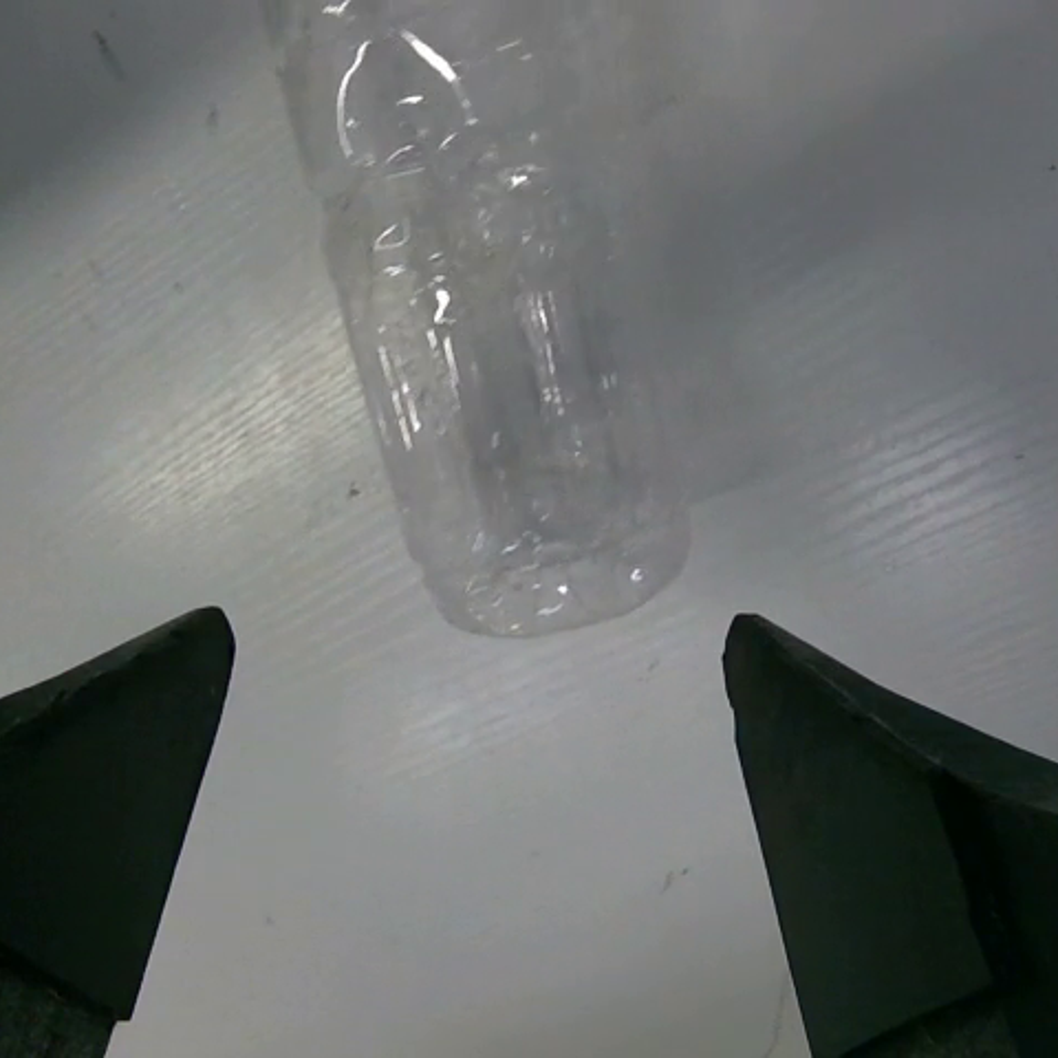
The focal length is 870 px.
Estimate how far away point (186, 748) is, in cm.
13.2
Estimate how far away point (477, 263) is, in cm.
21.2
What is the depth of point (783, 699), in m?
0.117
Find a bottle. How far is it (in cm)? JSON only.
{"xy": [450, 153], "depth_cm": 20.4}
